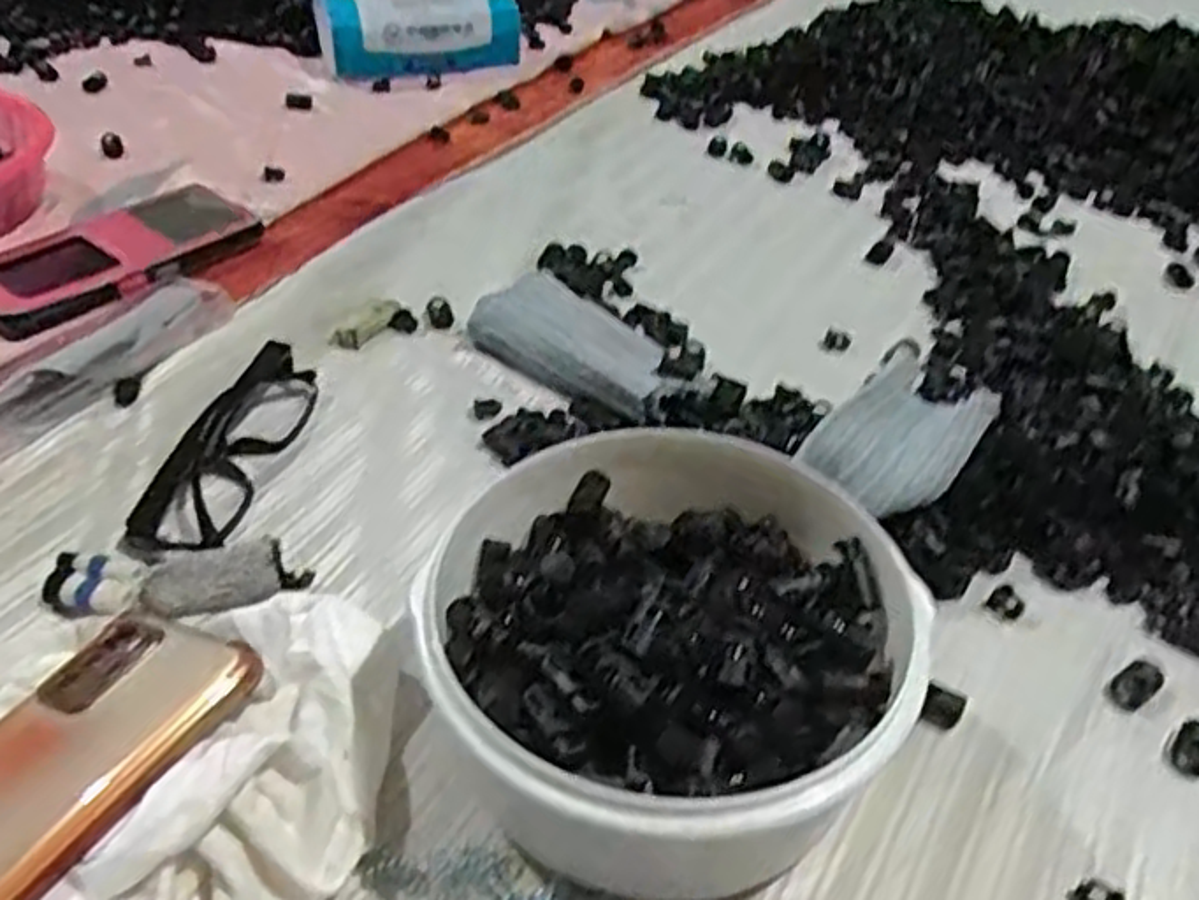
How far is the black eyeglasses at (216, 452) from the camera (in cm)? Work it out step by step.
Edge pixels: (290, 345), (147, 554)
Real span ≈ 11.5 cm
Span in pixels = √((290 − 147)² + (554 − 345)²) = 253 px
Focal length ≈ 1030 px
Depth = focal length × real span ÷ span in pixels = 1030 × 11.5 ÷ 253 = 46.8 cm
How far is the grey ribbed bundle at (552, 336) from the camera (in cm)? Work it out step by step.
Edge pixels: (483, 296), (653, 393)
Real span ≈ 10.1 cm
Span in pixels = √((653 − 483)² + (393 − 296)²) = 196 px
Depth = focal length × real span ÷ span in pixels = 1030 × 10.1 ÷ 196 = 53.1 cm
